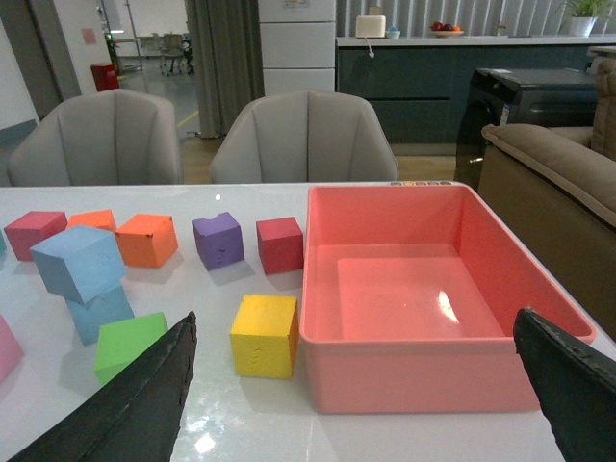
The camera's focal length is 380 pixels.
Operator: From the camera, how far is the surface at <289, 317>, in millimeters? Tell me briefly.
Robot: The depth of the surface at <289, 317> is 392 mm.
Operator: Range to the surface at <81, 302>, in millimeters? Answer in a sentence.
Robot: In this image, the depth of the surface at <81, 302> is roughly 421 mm.
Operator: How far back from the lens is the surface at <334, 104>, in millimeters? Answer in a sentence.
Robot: The camera is separated from the surface at <334, 104> by 1027 mm.
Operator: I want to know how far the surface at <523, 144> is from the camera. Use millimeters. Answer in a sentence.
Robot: The range from the camera to the surface at <523, 144> is 1447 mm.
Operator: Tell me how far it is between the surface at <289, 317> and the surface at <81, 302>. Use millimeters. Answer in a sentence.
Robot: In the real scene, the surface at <289, 317> and the surface at <81, 302> are separated by 234 mm, point to point.
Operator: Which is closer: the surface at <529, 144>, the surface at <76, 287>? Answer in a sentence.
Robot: Comparing the surface at <529, 144> with the surface at <76, 287>, the nearer to the camera is the surface at <76, 287>.
